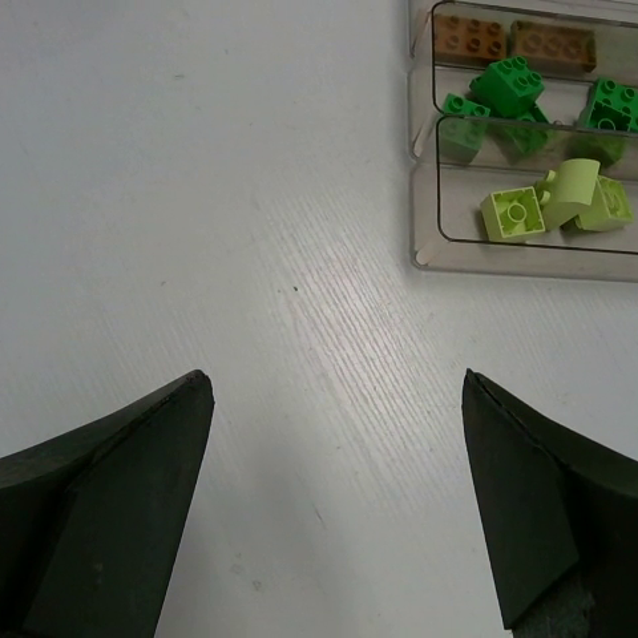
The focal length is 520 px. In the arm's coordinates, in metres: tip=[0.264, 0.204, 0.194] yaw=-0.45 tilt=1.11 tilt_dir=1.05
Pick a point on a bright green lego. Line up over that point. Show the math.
Bright green lego: pixel (509, 212)
Where the gripper would land: (300, 416)
Error right in the picture ≈ 0.131 m
Error up in the picture ≈ 0.134 m
Picture right, in the arm's axes = (cos(yaw), sin(yaw)) = (cos(-0.45), sin(-0.45)) = (0.900, -0.435)
Picture up, in the arm's axes = (-sin(yaw), cos(yaw)) = (0.435, 0.900)
Move = error right · picture right + error up · picture up = 0.131 · (0.900, -0.435) + 0.134 · (0.435, 0.900) = (0.176, 0.064) m
Target = tip + move = (0.264, 0.204) + (0.176, 0.064) = (0.440, 0.268) m
Length of the move = √(0.176² + 0.064²) = 0.187 m
Lined up already (within 0.02 m)? 0.187 ≥ 0.02, so no
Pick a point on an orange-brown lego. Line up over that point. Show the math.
Orange-brown lego: pixel (553, 49)
Where the gripper would land: (300, 416)
Error right in the picture ≈ 0.172 m
Error up in the picture ≈ 0.265 m
Picture right, in the arm's axes = (cos(yaw), sin(yaw)) = (cos(-0.45), sin(-0.45)) = (0.900, -0.435)
Picture up, in the arm's axes = (-sin(yaw), cos(yaw)) = (0.435, 0.900)
Move = error right · picture right + error up · picture up = 0.172 · (0.900, -0.435) + 0.265 · (0.435, 0.900) = (0.270, 0.164) m
Target = tip + move = (0.264, 0.204) + (0.270, 0.164) = (0.534, 0.368) m
Length of the move = √(0.270² + 0.164²) = 0.316 m
Lined up already (within 0.02 m)? 0.316 ≥ 0.02, so no
